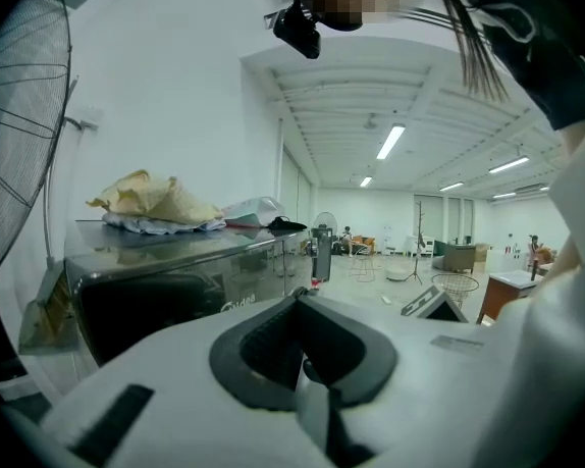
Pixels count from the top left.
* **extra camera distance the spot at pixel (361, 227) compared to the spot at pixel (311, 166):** 81 centimeters
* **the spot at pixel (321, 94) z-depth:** 150 centimeters
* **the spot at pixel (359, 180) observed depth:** 421 centimeters
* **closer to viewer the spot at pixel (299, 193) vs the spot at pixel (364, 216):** the spot at pixel (299, 193)
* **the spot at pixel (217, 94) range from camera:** 77 centimeters
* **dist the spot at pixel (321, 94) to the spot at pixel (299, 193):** 232 centimeters
